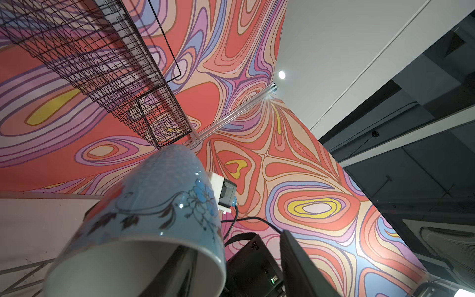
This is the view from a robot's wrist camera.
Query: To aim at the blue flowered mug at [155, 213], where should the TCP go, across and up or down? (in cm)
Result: left by 3.8 and up by 2.7
